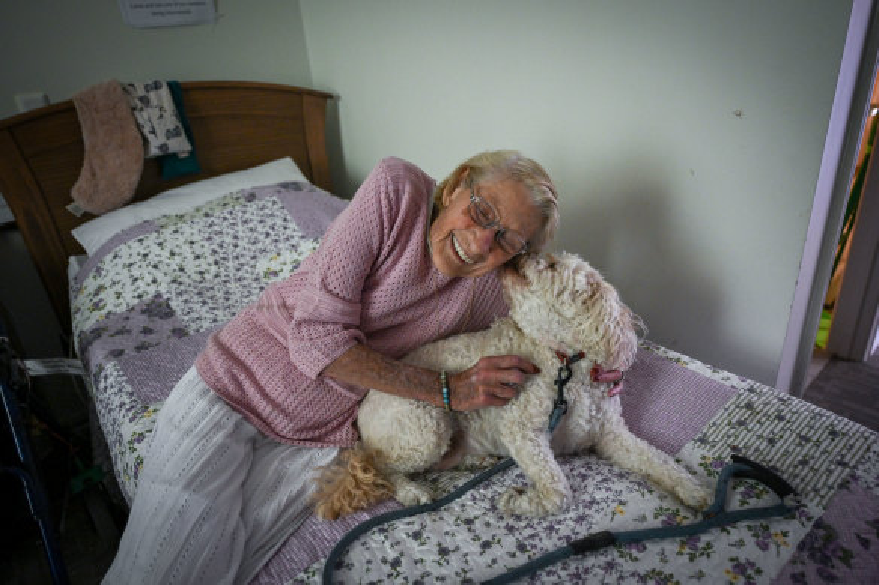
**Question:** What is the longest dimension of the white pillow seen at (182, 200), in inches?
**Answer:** About 26.3 inches.

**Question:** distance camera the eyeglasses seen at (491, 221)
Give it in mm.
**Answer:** I'd say 913 millimetres.

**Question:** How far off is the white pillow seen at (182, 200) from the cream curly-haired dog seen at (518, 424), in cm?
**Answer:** It comes to 125.4 centimetres.

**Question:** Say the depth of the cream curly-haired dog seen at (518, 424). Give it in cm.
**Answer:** I'd say 95.9 centimetres.

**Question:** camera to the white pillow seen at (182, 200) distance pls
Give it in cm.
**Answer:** The depth is 172.5 centimetres.

